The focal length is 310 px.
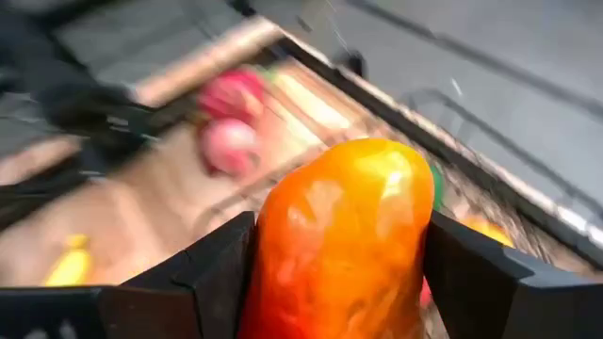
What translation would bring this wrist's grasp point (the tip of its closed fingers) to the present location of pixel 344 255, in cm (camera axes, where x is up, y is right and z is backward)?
(-0.4, -0.1, 2.9)

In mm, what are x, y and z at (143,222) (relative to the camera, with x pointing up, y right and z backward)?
(-78, -239, -440)

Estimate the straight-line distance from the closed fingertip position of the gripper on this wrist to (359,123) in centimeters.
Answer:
39.2

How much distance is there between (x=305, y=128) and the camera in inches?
19.58

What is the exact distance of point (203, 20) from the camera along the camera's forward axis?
8.314 ft

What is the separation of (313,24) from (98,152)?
82.48 inches

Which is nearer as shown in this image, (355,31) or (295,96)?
(295,96)

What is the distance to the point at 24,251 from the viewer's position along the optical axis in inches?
17.45

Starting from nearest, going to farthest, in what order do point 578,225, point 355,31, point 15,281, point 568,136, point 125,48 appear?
point 578,225
point 15,281
point 568,136
point 355,31
point 125,48

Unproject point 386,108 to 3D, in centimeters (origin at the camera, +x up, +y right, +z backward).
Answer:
(9.4, 12.4, -47.7)

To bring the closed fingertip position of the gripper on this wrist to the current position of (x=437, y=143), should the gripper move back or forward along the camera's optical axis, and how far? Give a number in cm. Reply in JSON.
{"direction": "forward", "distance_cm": 31.1}

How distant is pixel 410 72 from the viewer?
1801 millimetres

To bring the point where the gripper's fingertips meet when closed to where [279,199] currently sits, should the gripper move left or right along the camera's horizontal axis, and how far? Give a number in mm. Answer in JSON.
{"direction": "left", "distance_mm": 19}

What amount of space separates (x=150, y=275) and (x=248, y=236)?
0.034 metres

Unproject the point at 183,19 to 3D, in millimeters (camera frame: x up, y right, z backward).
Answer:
(1288, -1071, -2594)

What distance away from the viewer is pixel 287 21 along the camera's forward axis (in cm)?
234.7

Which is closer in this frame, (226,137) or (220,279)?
(220,279)

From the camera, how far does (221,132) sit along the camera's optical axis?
0.426 meters

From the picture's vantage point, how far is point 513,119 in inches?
58.97

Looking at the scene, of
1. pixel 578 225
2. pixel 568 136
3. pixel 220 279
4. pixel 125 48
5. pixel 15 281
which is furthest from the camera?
pixel 125 48

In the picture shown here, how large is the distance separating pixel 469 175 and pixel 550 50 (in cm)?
191.8

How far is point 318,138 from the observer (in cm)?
48.0

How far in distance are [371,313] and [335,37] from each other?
7.449 ft

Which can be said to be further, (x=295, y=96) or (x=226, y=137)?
(x=295, y=96)

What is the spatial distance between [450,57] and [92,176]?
1.934 metres

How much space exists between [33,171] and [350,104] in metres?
0.570

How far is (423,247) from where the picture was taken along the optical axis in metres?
0.091
